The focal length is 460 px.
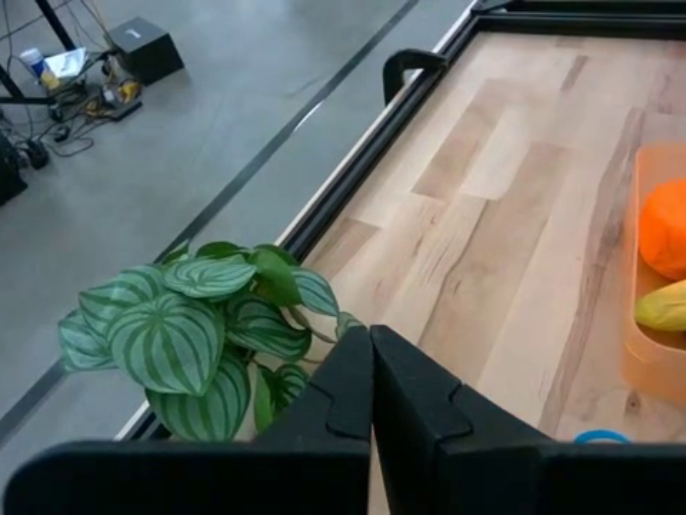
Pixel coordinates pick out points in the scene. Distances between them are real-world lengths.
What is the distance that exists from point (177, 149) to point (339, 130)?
81.8cm

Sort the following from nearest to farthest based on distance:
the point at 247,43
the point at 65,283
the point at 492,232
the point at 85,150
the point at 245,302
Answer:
the point at 245,302, the point at 492,232, the point at 65,283, the point at 85,150, the point at 247,43

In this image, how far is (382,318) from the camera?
377 millimetres

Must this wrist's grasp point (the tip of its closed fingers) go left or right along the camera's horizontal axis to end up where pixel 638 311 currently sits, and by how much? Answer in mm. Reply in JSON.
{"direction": "right", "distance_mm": 197}

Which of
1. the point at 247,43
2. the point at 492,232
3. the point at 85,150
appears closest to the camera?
the point at 492,232

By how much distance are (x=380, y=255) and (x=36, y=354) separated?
163.8cm

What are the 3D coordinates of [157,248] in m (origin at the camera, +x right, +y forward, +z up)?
(-0.732, 1.803, 0.037)

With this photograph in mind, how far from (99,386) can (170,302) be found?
141.9cm

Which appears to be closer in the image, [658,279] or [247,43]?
[658,279]

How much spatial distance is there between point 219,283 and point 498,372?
0.20 m

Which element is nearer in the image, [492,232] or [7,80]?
[492,232]

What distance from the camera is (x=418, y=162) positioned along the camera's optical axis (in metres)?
0.50

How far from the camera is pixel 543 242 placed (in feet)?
1.30

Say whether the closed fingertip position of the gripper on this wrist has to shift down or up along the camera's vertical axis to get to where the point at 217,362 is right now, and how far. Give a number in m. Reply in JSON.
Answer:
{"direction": "down", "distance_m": 0.034}

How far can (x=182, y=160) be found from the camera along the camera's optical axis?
217.6 cm

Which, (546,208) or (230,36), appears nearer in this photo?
(546,208)

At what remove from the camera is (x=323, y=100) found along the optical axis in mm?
2257

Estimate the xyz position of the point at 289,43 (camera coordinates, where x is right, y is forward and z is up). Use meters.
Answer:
(-0.324, 2.768, 1.281)

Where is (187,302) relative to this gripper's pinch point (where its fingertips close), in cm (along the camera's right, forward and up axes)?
(-8.9, 13.2, -0.4)

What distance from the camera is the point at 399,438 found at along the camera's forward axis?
77 millimetres

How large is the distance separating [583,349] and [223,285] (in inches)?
9.94

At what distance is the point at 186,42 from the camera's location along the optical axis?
310.3 centimetres

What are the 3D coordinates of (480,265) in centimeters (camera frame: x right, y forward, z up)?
(11.6, 39.3, -0.7)

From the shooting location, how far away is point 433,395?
0.07 metres

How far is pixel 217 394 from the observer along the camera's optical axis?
236 millimetres

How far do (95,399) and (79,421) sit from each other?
0.236 feet

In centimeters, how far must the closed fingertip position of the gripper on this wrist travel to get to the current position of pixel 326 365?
3.0
